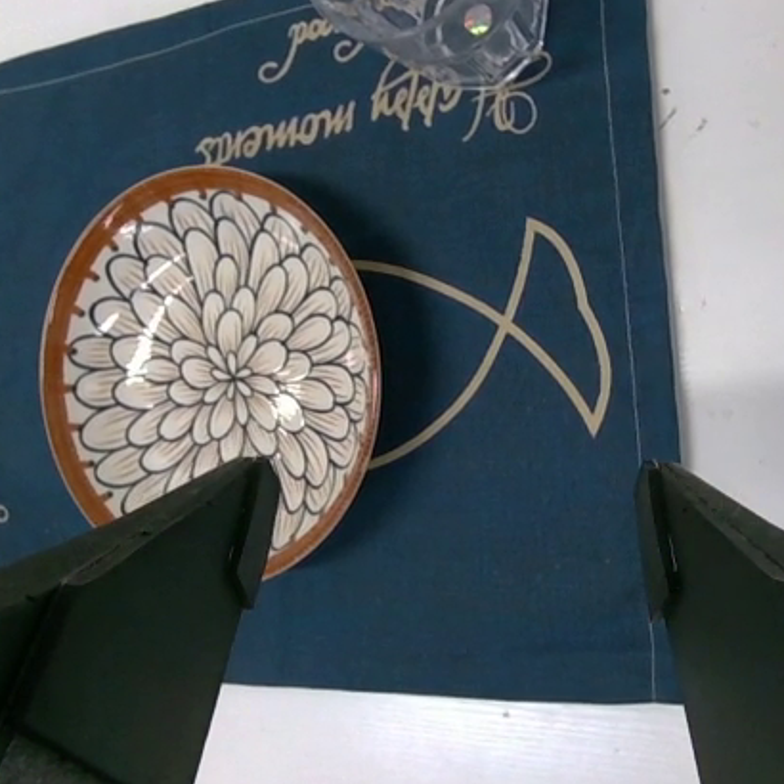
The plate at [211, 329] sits twenty-nine centimetres from the gripper's fingertips.
